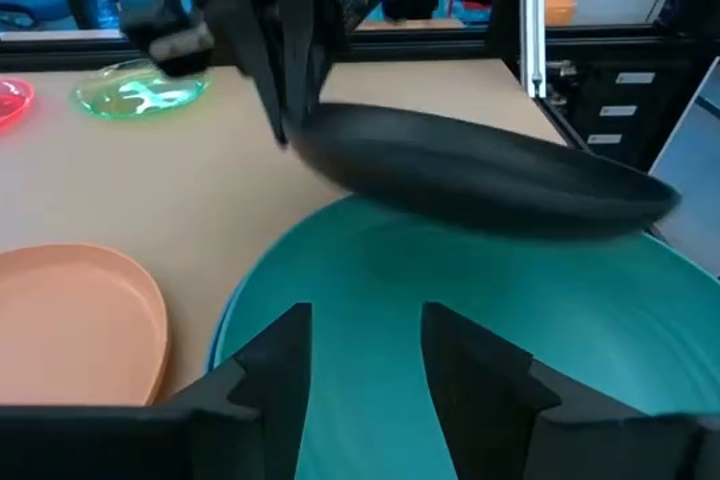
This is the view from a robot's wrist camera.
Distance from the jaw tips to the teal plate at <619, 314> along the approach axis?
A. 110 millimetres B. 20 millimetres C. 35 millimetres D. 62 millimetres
A
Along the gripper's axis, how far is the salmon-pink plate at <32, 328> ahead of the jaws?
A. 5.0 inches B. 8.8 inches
A
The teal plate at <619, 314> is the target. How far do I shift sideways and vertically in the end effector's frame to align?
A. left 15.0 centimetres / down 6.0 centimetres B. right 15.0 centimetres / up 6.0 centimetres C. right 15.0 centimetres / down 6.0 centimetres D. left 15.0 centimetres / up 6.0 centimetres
C
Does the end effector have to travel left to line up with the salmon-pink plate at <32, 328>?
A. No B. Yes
B
